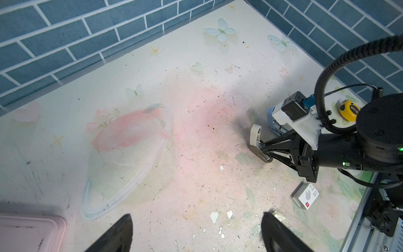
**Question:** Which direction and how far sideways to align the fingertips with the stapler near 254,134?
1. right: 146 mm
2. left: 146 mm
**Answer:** 1

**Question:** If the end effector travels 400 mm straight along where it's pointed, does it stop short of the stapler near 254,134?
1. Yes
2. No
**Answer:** 2

